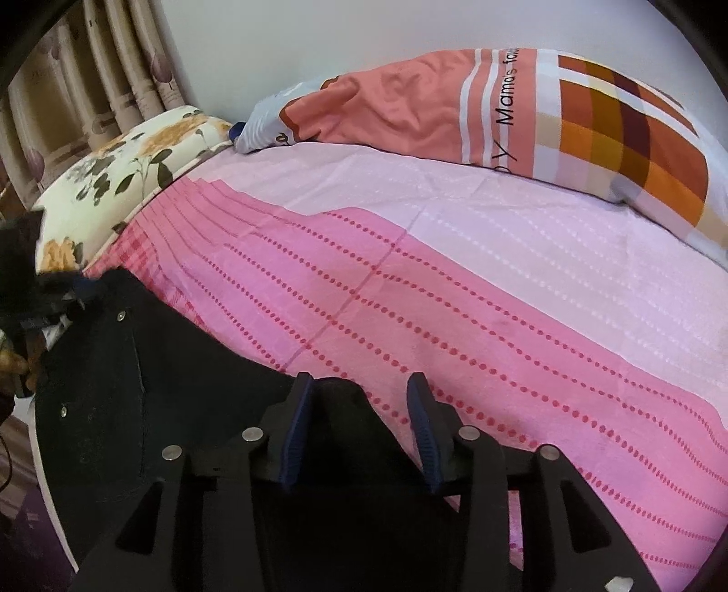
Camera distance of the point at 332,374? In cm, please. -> 13.3cm
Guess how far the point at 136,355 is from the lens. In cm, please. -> 13.9cm
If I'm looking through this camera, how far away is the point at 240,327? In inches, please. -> 6.5in
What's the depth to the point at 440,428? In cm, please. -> 8.0cm
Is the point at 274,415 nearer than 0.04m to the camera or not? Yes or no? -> No
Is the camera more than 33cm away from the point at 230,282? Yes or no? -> No
